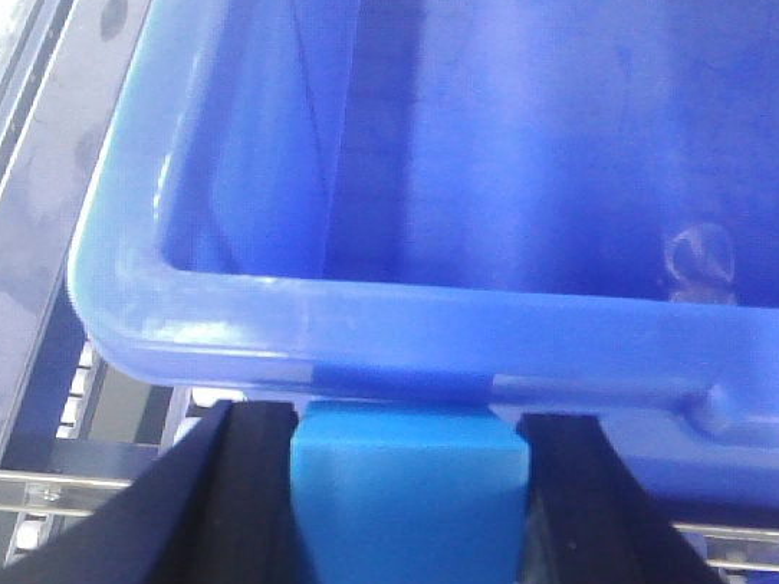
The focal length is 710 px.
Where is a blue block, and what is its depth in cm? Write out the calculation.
Location: (407, 528)
Edge pixels: (295, 541), (520, 545)
Span in pixels = √((520 − 295)² + (545 − 541)²) = 225 px
Physical span ≈ 3.2 cm
Distance from the camera = focal length × physical span / span in pixels = 710 × 3.2 / 225 = 10.1 cm
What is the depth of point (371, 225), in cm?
34.0
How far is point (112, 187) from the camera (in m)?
0.138
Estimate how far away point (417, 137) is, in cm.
36.2
